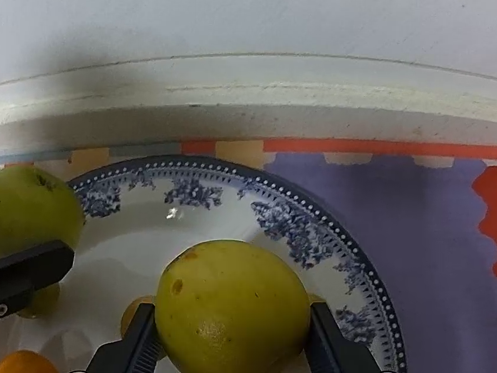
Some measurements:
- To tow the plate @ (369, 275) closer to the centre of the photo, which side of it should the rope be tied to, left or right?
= left
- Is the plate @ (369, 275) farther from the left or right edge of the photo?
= left
